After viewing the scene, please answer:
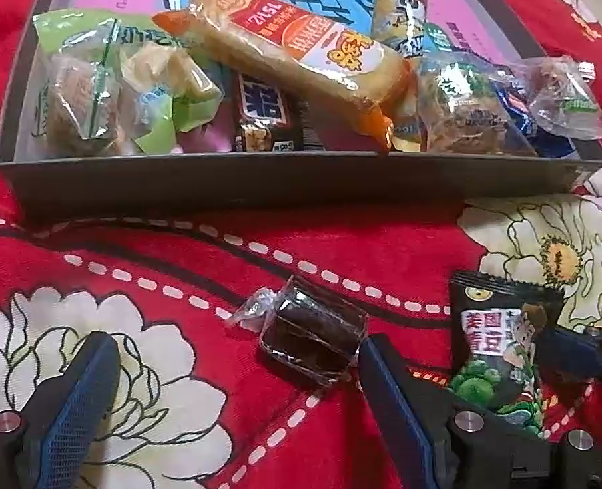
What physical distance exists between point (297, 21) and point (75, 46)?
0.269ft

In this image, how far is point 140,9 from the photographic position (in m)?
0.18

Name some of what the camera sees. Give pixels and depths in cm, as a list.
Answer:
- shallow grey box (291, 181): 14.0 cm
- dark wrapped sweet (309, 334): 11.9 cm

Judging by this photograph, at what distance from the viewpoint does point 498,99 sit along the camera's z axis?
179mm

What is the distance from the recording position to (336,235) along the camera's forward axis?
15.5 cm

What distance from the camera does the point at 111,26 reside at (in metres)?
0.12

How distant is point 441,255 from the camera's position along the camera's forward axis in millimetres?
164

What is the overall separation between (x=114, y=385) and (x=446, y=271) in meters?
0.13

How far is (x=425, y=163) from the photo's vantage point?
14.8cm

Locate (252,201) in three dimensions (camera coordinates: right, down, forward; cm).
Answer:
(-1.7, -1.5, 14.5)

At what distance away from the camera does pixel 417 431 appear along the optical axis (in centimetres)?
7.9

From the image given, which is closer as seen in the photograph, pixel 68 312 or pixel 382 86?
pixel 68 312

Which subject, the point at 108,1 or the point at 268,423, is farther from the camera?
the point at 108,1

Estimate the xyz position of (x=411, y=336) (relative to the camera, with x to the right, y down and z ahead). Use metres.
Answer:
(0.042, 0.035, 0.148)

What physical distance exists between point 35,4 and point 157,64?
76mm

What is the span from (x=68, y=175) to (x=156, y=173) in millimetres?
28

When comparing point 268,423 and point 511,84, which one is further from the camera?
point 511,84

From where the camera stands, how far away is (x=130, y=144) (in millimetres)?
123
